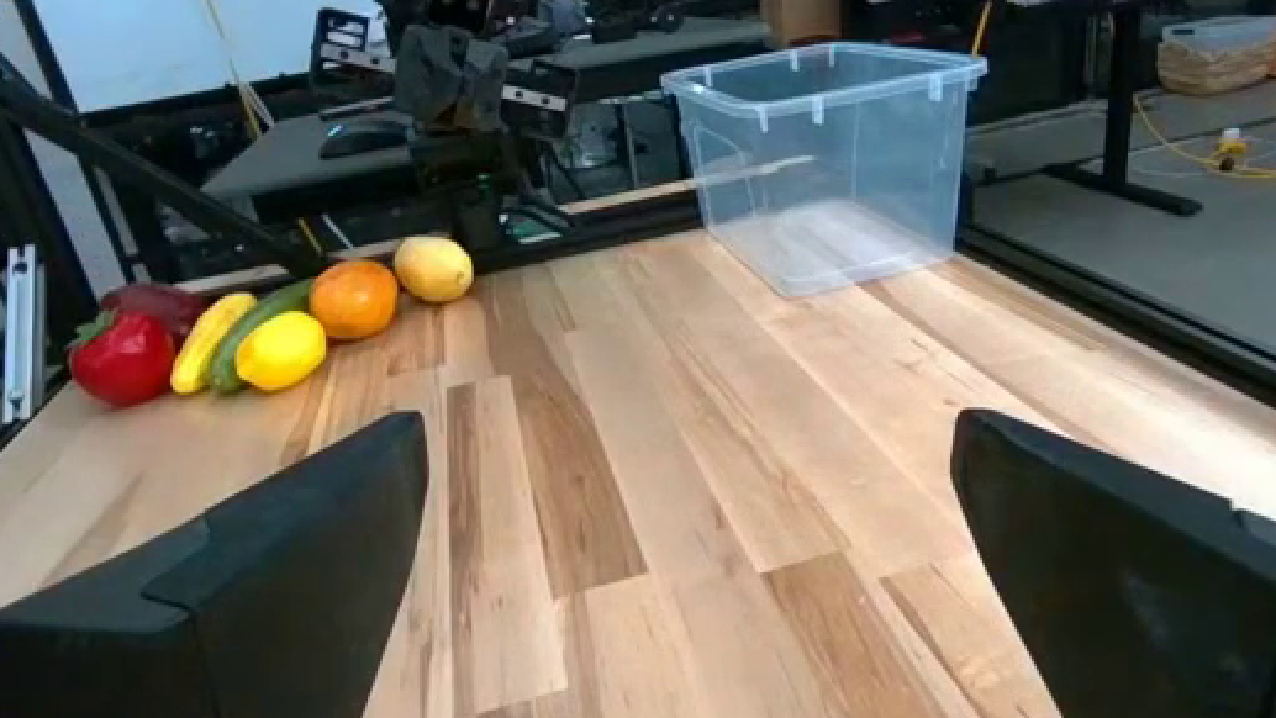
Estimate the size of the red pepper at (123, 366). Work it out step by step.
Real span ≈ 7.0 cm
Edge pixels: (123, 312), (123, 405)
Span in pixels = 405 − 312 = 93 px
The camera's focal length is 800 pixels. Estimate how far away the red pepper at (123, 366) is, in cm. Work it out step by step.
Depth = focal length × real span ÷ span in pixels = 800 × 7.0 ÷ 93 = 60.2 cm
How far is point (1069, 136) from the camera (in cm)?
373.6
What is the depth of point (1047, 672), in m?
0.088
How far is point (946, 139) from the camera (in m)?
0.565
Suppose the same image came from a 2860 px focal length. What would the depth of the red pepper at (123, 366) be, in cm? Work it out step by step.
Depth = focal length × real span ÷ span in pixels = 2860 × 7.0 ÷ 93 = 215.3 cm
